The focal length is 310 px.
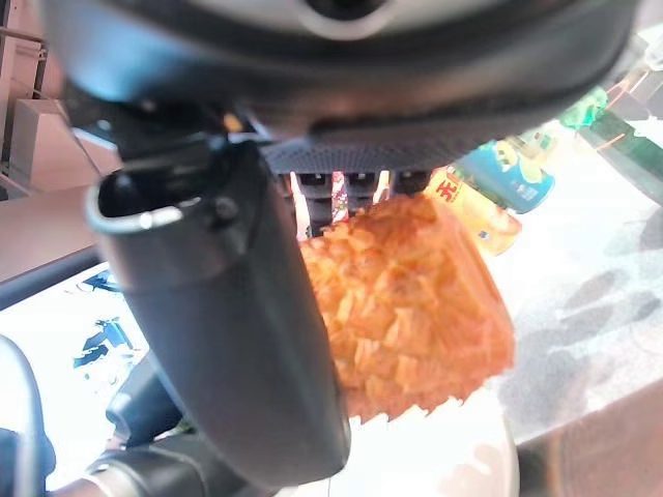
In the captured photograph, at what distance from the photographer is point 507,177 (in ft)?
1.413

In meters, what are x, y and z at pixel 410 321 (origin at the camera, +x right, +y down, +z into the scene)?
(0.021, 0.017, 0.082)

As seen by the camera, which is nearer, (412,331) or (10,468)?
(412,331)

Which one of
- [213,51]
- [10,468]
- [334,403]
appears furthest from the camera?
[10,468]

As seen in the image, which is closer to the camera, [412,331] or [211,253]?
[211,253]

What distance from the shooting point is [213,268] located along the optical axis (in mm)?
50

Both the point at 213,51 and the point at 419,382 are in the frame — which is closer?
the point at 213,51

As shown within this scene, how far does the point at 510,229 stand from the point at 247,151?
466 mm

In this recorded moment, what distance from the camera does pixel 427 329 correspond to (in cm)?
8.2

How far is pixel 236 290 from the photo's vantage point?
5.3cm

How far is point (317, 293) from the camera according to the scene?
0.297 feet

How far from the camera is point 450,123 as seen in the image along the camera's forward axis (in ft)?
0.165

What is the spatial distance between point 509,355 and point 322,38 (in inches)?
3.44

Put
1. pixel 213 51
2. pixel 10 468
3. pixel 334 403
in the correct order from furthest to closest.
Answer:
pixel 10 468 → pixel 334 403 → pixel 213 51

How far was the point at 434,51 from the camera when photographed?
0.135ft

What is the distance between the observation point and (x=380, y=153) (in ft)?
0.207

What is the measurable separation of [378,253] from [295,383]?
0.043 metres

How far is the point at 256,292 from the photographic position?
0.055 meters

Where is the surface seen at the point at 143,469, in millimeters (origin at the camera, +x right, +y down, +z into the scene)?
(-102, 116, 169)

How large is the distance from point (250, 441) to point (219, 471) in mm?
146

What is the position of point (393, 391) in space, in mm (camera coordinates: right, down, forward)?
(16, 35, 81)

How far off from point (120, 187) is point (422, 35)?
4.9cm

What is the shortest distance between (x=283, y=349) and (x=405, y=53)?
0.054 metres
